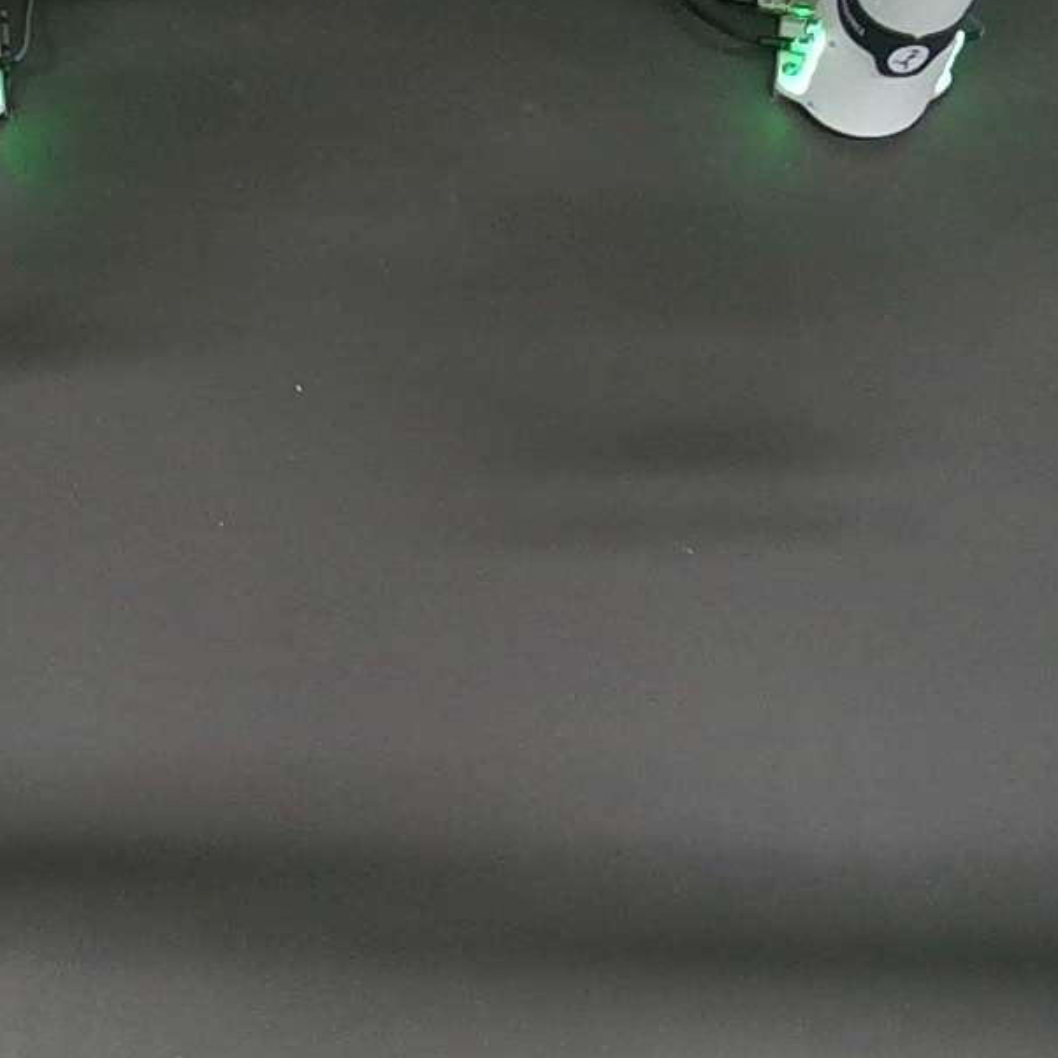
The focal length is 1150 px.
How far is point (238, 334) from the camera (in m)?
1.173
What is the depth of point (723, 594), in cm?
106.0
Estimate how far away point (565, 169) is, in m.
1.230
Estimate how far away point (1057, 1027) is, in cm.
92.3
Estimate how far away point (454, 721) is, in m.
1.032
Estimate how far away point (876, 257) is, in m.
1.174
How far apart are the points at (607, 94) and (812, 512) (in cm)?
51.1
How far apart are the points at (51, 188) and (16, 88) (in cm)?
14.4
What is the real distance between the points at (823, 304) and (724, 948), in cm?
62.4
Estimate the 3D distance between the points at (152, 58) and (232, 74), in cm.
10.1
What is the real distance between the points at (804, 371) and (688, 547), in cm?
22.1
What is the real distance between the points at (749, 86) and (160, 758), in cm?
93.7
